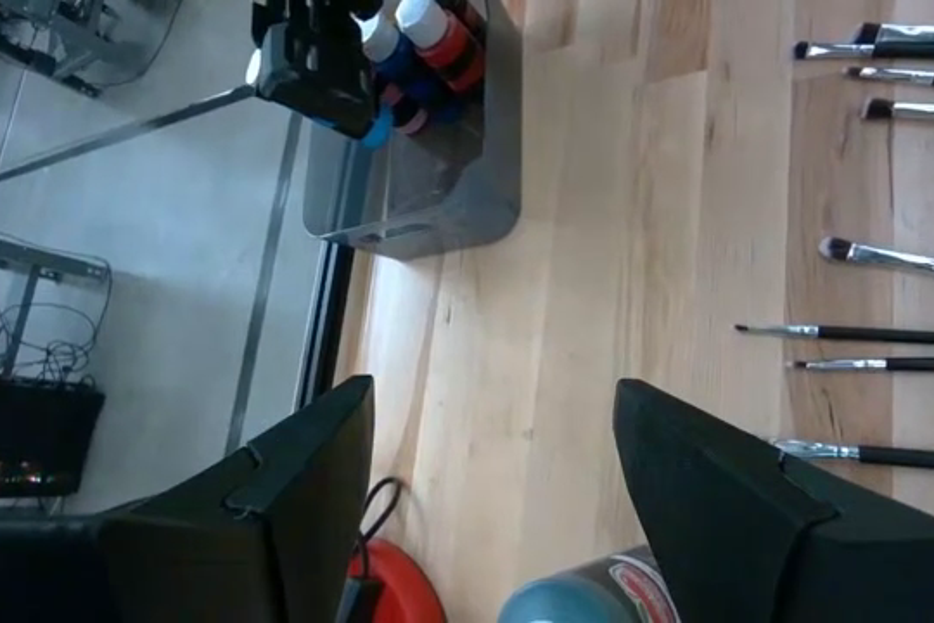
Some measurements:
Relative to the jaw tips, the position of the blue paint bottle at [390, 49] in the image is higher.
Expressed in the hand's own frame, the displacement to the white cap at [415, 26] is 0.029 m to the left, 0.107 m up and 0.293 m forward.
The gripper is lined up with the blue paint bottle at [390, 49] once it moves 0.048 m to the left and 0.097 m up.
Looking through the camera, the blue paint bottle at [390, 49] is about 0.378 m away.
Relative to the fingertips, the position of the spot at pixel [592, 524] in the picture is lower.
